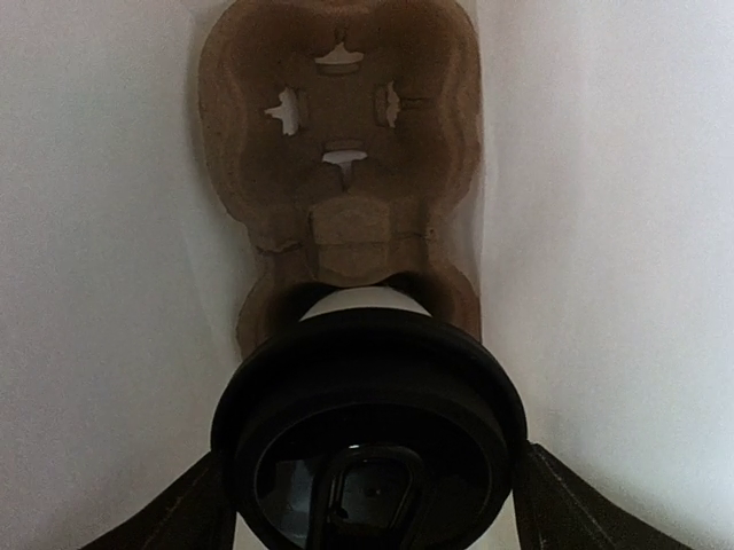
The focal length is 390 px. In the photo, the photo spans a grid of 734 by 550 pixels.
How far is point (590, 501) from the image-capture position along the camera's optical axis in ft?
0.199

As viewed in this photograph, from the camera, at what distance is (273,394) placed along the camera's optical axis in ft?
0.295

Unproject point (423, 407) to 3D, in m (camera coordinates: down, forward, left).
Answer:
(0.031, 0.085, -0.013)

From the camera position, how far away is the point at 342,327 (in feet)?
0.321

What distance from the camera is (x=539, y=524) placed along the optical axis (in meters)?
0.078

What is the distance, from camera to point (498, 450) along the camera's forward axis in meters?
0.088

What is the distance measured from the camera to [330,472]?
86mm

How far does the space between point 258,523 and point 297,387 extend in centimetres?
4.4

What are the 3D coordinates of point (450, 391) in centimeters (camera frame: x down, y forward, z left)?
(2.8, 8.8, -1.9)

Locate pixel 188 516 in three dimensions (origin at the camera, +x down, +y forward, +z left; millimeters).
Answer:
(54, 69, 40)

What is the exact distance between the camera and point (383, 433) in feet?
0.284

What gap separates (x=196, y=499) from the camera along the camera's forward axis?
0.074 m

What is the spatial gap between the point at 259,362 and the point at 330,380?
0.87 inches

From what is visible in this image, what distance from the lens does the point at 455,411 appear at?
8.5cm

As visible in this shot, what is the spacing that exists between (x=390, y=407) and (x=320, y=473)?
0.025m
